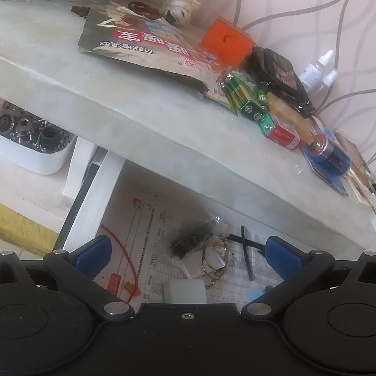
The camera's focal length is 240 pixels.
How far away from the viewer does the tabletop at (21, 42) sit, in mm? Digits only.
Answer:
123
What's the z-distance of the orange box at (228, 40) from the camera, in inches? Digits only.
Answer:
12.3
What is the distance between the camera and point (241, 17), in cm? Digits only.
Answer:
39.2
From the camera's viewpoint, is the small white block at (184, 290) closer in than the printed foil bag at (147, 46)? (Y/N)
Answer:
N
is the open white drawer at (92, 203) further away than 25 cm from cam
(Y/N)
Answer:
N
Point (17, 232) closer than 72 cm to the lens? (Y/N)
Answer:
Y
